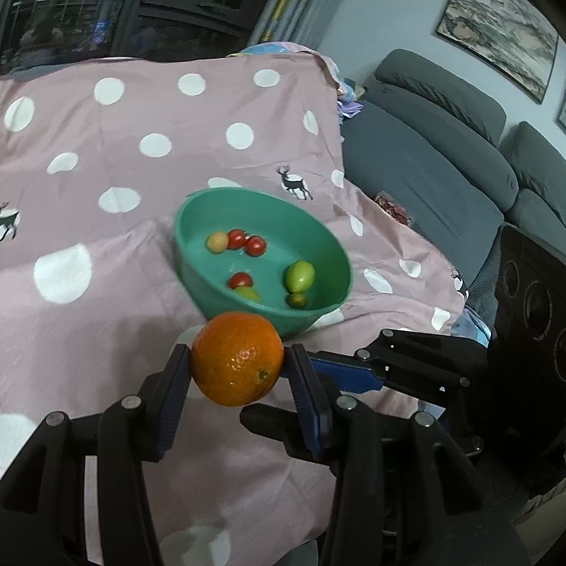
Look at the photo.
Does the width of the orange exceed 0.93 inches? Write 1 for yes and 0 for no. Answer: 1
Where along the depth axis is the cloth at column 72, row 167, counting from the camera? Reply in plain English. Answer: Seen from the camera, the cloth at column 72, row 167 lies at a depth of 15.4 inches.
I'd like the distance from the camera to the orange. Reply in plain English. Answer: The orange lies at roughly 4.1 inches from the camera.
Work out how far the green bowl is from the camera's viewpoint. Reply in plain English. Answer: Measured from the camera, the green bowl is 14.8 inches away.
Where along the depth axis is the small packet, counting from the camera? Reply in plain English. Answer: In this image, the depth of the small packet is roughly 24.9 inches.
